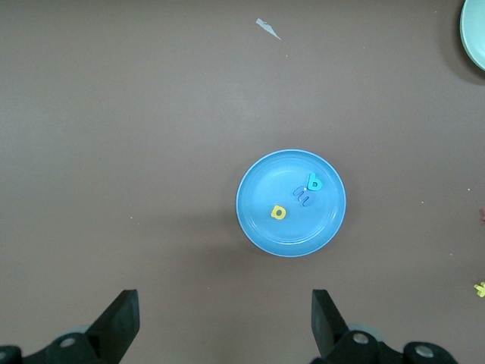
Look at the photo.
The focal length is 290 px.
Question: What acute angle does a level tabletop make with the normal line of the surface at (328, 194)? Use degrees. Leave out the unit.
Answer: 77

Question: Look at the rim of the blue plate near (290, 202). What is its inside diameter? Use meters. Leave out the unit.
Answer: 0.18

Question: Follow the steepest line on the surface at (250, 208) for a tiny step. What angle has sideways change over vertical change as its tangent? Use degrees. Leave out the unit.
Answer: 71

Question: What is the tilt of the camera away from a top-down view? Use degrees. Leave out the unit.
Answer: 6

